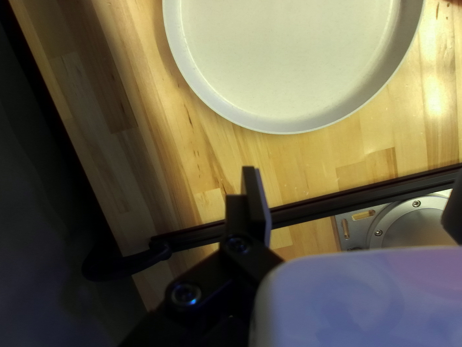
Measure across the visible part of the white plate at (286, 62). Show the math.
Physical size ≈ 22.5 cm
Opposite edges: (178, 66), (397, 66)
Size in pixels = 397 − 178 = 219 px
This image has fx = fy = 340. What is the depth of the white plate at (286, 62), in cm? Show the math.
Distance = focal length × physical size ÷ size in pixels = 340 × 22.5 ÷ 219 = 34.9 cm
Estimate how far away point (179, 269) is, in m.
0.464
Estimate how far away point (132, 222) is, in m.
0.440
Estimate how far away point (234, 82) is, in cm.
36.9
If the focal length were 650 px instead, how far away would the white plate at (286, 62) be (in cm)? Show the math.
Distance = focal length × physical size ÷ size in pixels = 650 × 22.5 ÷ 219 = 66.8 cm
